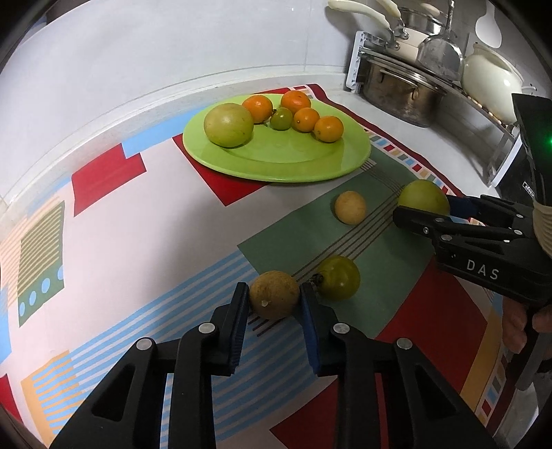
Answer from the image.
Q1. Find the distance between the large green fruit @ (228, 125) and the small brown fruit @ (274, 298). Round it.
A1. About 0.16 m

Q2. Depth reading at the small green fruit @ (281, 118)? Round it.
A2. About 0.22 m

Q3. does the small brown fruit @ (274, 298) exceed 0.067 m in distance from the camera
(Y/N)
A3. Y

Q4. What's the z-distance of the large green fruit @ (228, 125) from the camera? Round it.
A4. About 0.18 m

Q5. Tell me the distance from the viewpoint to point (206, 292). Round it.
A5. About 0.13 m

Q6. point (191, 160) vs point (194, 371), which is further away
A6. Point (191, 160)

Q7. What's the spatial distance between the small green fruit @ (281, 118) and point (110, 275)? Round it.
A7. About 0.24 m

